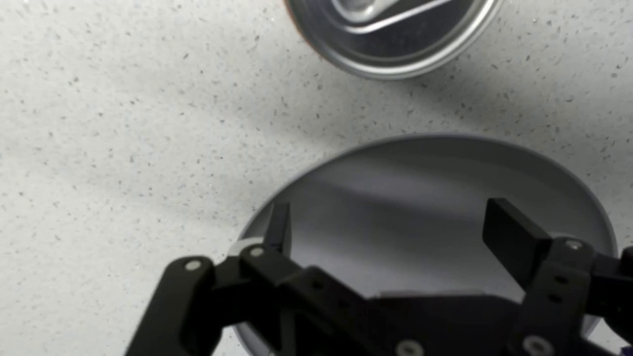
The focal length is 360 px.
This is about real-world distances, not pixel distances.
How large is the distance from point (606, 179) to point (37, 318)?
427mm

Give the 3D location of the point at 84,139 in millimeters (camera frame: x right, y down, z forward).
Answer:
(-142, -21, 218)

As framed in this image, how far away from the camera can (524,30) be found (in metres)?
0.184

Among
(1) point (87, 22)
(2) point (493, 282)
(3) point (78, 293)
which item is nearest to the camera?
(1) point (87, 22)

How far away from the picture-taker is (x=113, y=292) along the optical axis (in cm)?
27.7

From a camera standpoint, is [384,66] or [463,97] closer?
[384,66]

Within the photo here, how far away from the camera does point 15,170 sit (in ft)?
0.750

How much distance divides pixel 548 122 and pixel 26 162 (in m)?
0.315

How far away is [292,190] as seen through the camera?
0.712 ft

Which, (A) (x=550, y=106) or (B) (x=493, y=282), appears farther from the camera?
(B) (x=493, y=282)

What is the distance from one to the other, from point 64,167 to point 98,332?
0.156 m

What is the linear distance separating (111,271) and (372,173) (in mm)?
206

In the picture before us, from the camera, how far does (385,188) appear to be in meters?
0.226

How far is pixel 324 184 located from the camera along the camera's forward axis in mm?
222

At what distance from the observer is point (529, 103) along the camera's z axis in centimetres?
20.2

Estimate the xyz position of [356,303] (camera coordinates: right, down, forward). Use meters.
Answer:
(0.008, 0.030, 0.083)

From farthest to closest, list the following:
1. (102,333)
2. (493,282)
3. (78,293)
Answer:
(102,333) > (78,293) > (493,282)

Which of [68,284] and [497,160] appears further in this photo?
[68,284]

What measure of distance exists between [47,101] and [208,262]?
171 mm

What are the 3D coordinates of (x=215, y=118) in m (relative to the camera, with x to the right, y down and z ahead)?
(-0.060, -0.032, 0.210)

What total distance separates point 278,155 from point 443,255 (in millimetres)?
133

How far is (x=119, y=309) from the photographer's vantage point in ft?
0.937

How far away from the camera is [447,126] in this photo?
0.209 metres
